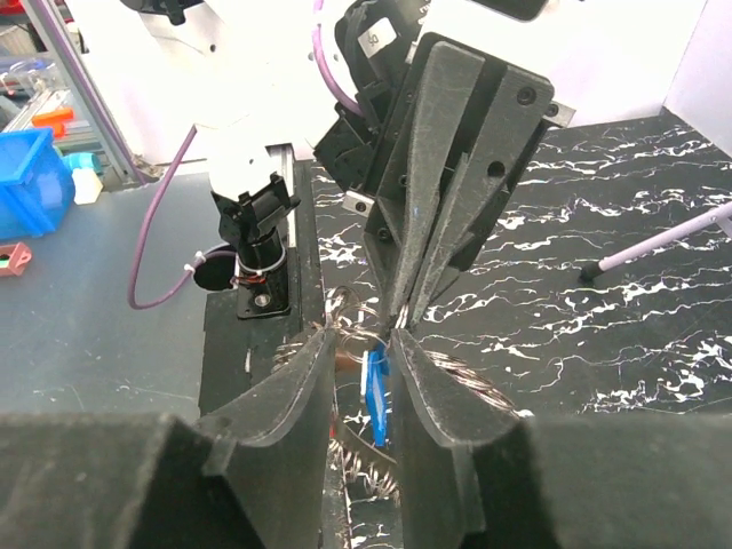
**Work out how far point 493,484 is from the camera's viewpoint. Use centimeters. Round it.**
Roughly 4 cm from the viewpoint.

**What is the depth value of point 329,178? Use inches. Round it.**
30 in or so.

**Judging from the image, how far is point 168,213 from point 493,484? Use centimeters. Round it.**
That's roughly 79 cm.

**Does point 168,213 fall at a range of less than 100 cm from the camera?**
yes

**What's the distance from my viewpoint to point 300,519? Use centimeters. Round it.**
Approximately 8 cm.

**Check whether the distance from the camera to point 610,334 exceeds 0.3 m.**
yes

